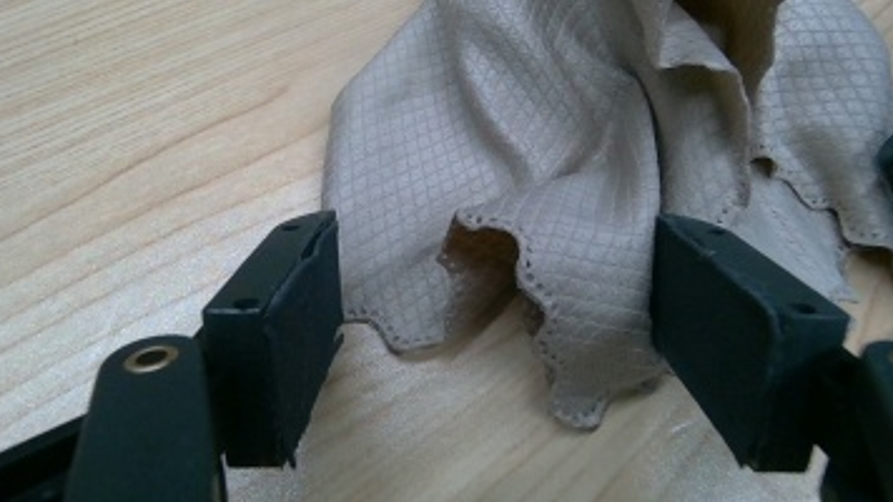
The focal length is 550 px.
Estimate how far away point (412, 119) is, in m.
0.111
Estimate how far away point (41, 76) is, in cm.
13.8
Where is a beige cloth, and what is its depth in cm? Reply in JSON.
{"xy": [630, 71], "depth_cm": 10.1}
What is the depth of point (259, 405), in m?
0.066
